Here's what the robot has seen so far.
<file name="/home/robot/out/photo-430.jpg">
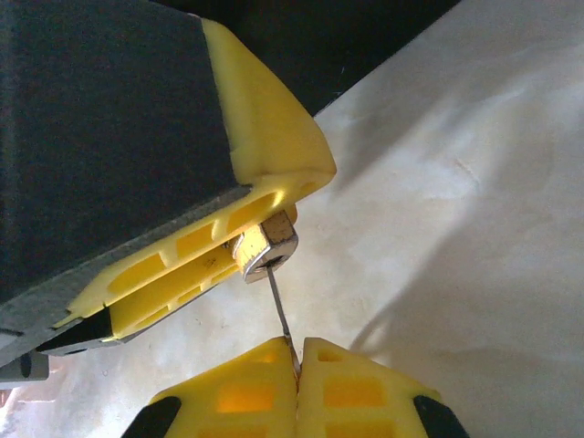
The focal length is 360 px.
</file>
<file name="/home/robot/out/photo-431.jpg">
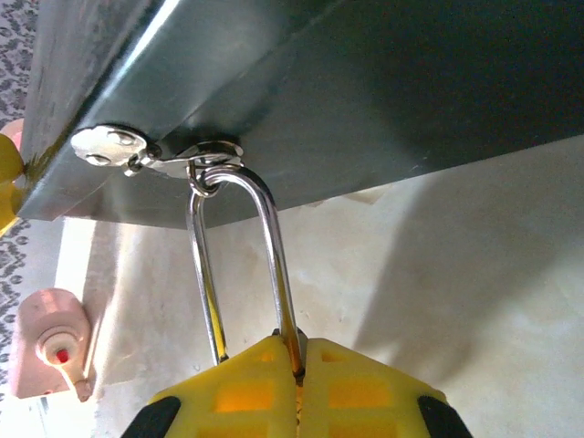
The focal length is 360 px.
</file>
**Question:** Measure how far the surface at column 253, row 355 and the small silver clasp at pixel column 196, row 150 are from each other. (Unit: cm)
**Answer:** 4.8 cm

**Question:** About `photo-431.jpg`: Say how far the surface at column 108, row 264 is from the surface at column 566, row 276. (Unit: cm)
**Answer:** 34.4 cm

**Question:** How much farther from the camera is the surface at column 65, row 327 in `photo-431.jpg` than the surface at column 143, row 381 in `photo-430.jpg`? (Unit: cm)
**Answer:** 15.9 cm

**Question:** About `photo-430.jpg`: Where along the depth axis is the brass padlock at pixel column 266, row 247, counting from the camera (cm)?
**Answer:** 7.8 cm

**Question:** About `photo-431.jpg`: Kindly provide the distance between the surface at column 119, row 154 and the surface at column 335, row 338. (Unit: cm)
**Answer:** 8.9 cm

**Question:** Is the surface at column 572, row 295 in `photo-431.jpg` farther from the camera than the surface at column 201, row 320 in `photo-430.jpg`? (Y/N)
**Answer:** N

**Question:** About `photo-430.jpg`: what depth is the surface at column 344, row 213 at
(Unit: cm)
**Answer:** 11.8 cm

